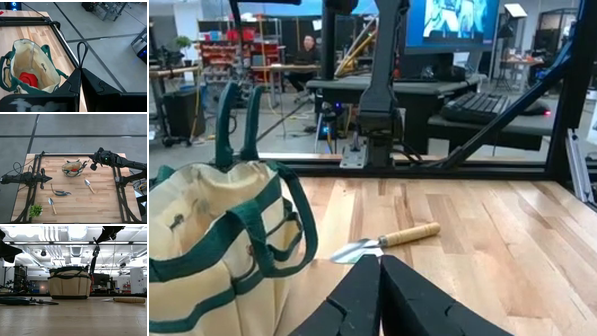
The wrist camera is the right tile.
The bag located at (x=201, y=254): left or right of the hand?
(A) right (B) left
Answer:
(B) left
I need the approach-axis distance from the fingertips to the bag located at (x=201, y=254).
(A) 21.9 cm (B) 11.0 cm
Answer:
(B) 11.0 cm
